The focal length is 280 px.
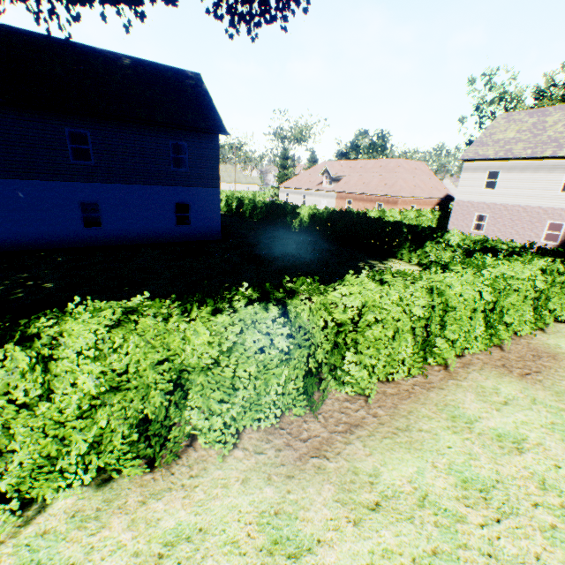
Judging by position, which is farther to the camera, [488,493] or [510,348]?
[510,348]

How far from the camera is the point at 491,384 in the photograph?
647 cm

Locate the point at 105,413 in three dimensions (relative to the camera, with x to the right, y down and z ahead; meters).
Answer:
(-2.13, 1.58, 3.41)

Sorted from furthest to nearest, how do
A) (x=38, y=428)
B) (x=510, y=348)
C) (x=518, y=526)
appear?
(x=510, y=348) → (x=518, y=526) → (x=38, y=428)

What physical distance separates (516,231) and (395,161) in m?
18.2

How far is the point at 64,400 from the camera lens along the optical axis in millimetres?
3164

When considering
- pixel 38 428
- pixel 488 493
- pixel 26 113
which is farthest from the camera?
pixel 26 113

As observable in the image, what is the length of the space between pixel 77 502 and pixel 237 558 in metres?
2.23

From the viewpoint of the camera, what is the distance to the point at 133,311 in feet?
14.2

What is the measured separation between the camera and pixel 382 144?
5169cm

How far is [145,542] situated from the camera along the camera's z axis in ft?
10.9

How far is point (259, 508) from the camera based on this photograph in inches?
147

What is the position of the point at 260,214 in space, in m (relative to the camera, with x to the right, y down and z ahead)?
(-2.28, -7.21, 29.77)

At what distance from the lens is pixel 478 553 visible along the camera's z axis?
3410 millimetres

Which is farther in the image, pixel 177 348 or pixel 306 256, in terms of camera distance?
pixel 306 256

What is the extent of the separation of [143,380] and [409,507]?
3.94 metres

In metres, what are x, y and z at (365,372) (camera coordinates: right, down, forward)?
(1.66, 1.80, 5.61)

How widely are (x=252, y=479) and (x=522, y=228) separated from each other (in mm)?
27446

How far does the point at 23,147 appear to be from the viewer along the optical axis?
13664 millimetres

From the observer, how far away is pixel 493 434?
16.8 ft

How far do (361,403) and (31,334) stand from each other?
5.56 metres

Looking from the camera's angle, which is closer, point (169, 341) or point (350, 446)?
point (169, 341)

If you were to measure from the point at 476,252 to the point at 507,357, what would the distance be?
22.8 feet
